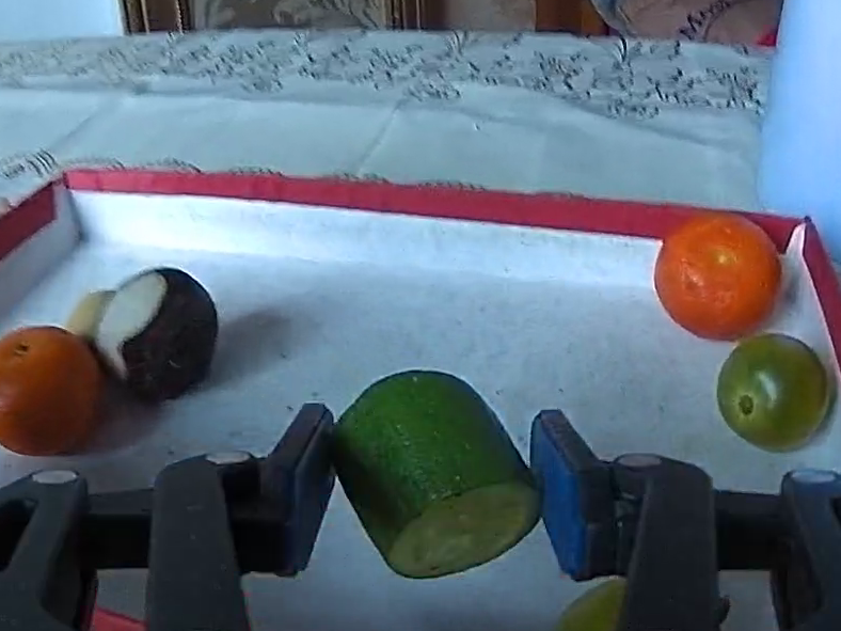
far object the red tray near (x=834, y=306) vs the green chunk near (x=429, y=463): The red tray
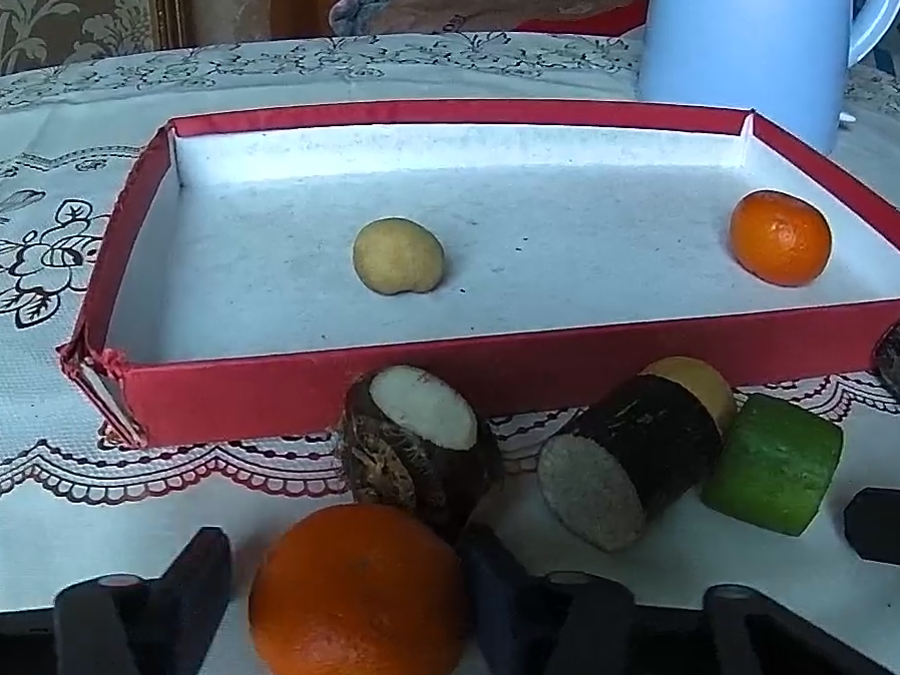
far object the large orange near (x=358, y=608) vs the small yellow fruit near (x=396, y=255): The small yellow fruit
